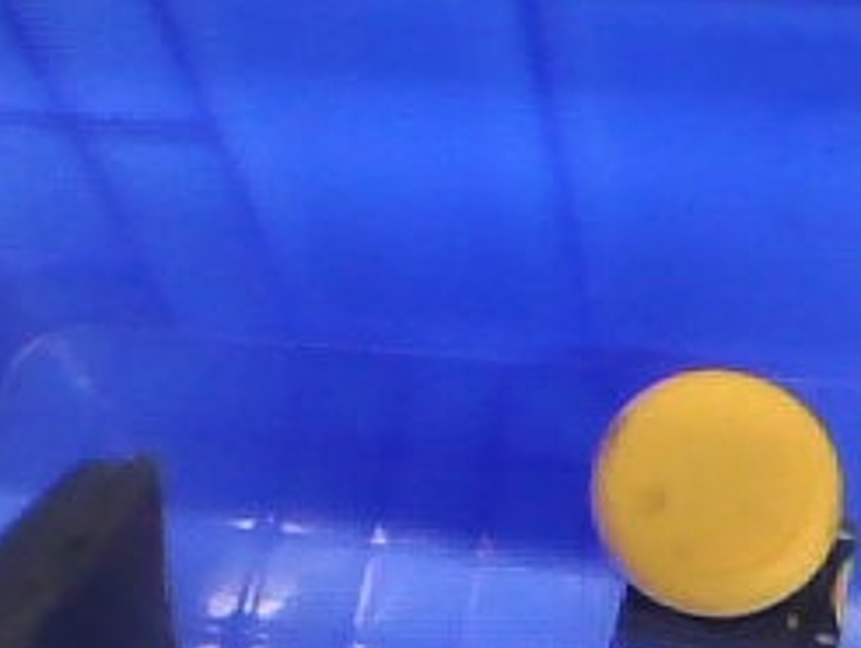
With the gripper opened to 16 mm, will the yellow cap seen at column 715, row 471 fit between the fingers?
No
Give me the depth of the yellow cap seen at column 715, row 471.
Approximately 26.7 cm
